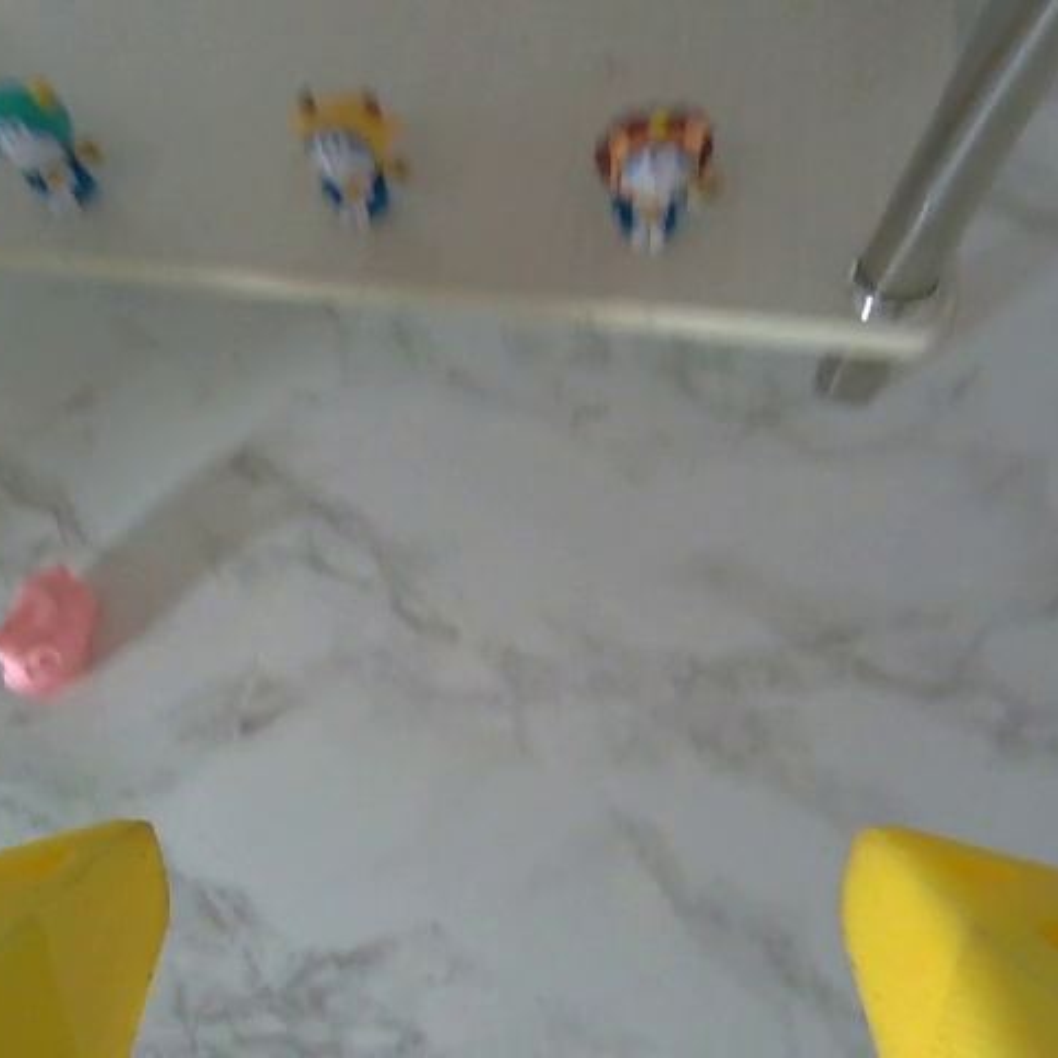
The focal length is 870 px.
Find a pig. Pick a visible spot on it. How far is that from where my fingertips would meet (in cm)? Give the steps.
Where the fingertips would meet: at (503, 871), depth ≈ 9.3 cm
Pig: at (42, 629), depth ≈ 32.1 cm
Ahead = object depth - fingertip depth = 32.1 - 9.3 = 22.8 cm
Right of the fingertips ≈ -17.0 cm
Down from the fingertips ≈ -0.1 cm
Straight-line distance = √(ahead² + right² + down²) = √(22.8² + (-17.0)² + (-0.1)²) = 28.4 cm
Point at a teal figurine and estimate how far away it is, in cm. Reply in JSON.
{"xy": [31, 128], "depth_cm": 30.6}
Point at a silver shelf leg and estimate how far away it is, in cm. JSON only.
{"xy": [940, 155], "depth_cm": 23.6}
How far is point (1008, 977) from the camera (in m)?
0.065
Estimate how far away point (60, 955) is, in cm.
7.4
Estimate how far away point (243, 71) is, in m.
0.357
